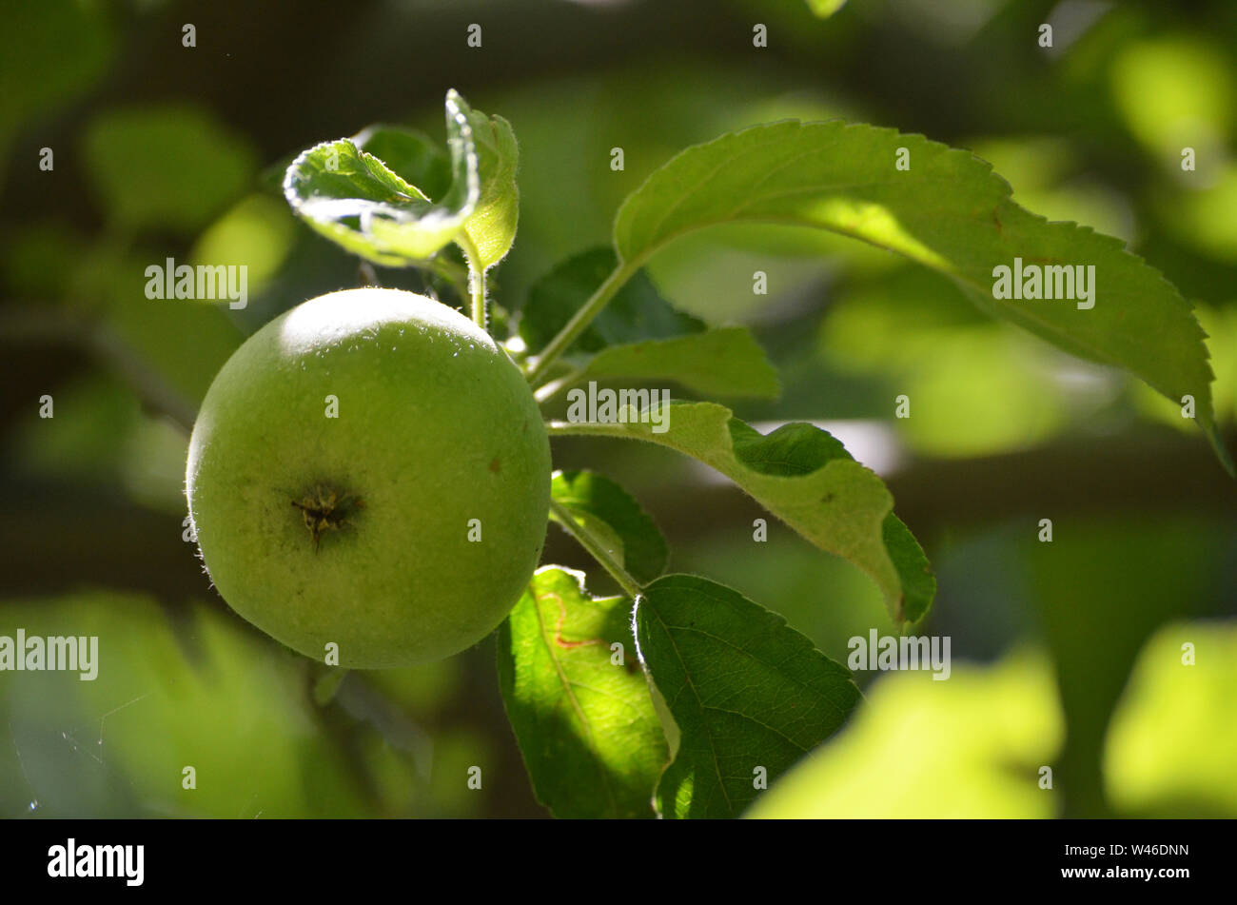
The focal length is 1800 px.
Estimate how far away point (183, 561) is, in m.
0.43
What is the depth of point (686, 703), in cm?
29.9
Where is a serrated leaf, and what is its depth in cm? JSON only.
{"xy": [795, 487], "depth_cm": 26.2}
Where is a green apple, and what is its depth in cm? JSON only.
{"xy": [371, 479], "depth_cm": 26.0}
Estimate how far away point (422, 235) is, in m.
0.24
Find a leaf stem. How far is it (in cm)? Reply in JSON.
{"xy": [581, 319], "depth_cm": 32.0}
